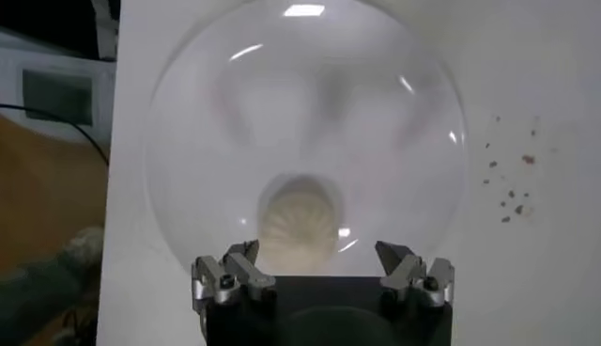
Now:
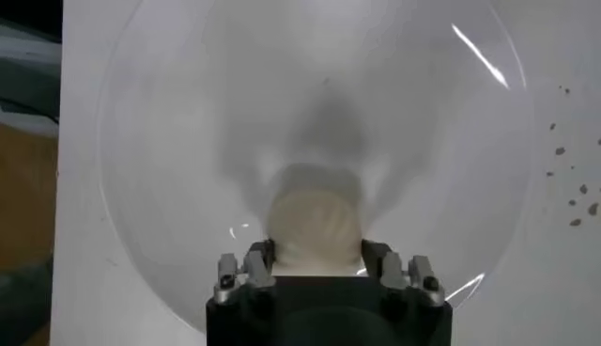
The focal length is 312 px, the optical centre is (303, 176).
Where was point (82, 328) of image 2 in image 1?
[121, 297]
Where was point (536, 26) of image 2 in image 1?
[473, 68]
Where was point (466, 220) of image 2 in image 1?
[417, 217]
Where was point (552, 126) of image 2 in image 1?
[487, 145]
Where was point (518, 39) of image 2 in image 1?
[459, 78]
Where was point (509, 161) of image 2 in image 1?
[449, 172]
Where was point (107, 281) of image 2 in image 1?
[141, 261]
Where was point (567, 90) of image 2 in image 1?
[498, 118]
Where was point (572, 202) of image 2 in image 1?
[502, 203]
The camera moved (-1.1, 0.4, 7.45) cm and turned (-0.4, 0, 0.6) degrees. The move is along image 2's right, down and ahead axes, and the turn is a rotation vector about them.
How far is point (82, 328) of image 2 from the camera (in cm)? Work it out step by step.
Same point in image 1: (121, 297)
Lens distortion: small
Without the rotation = (121, 297) rotated by (0.4, 0, -0.6) degrees = (123, 296)
Disparity in x = 123 - 82 = 41 px
Pixels from centre = 123 - 303 = -180 px
Depth = (focal length * move right - pixels from centre * move ahead) / disparity = (312 * (-1.1) - (-180) * 7.45) / 41 = (-343.2 - (-1341)) / 41 = 997.8 / 41 = 24.3 cm
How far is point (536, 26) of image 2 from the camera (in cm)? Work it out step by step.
Same point in image 1: (473, 68)
Lens distortion: small
Without the rotation = (473, 68) rotated by (0.4, 0, -0.6) degrees = (472, 64)
Disparity in x = 472 - 536 = -64 px
Pixels from centre = 472 - 303 = 169 px
Depth = (focal length * move right - pixels from centre * move ahead) / disparity = (312 * (-1.1) - 169 * 7.45) / (-64) = (-343.2 - 1259.05) / (-64) = -1602.25 / (-64) = 25.0 cm
